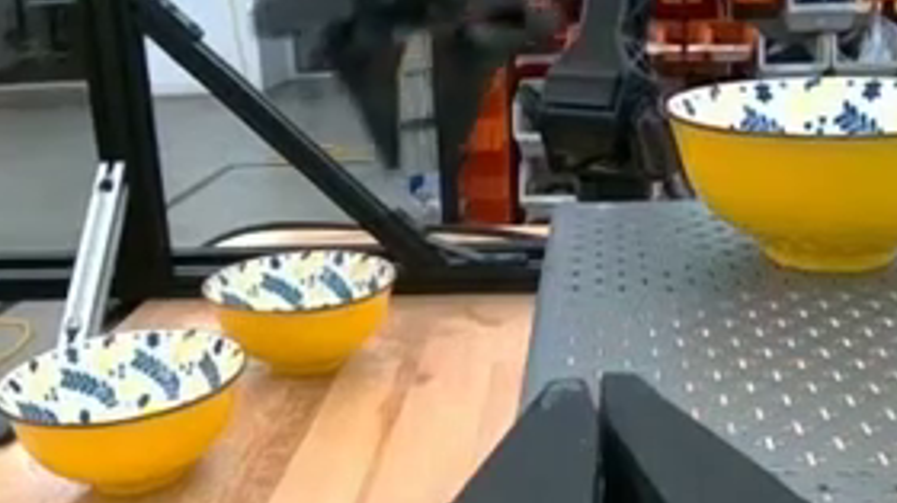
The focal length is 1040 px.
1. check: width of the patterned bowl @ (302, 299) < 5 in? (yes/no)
Yes
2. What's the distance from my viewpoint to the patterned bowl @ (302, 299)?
68.8 cm
